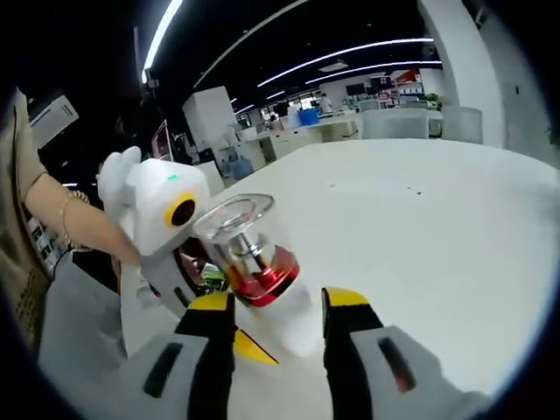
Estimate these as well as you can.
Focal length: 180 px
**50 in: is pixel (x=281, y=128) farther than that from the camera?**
Yes

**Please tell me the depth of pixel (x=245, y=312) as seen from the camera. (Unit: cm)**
21.5 cm

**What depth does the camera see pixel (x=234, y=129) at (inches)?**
149.0 in

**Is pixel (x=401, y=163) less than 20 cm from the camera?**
No

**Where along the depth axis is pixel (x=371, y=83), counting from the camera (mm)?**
3393 mm

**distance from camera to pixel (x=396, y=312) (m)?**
0.147 m

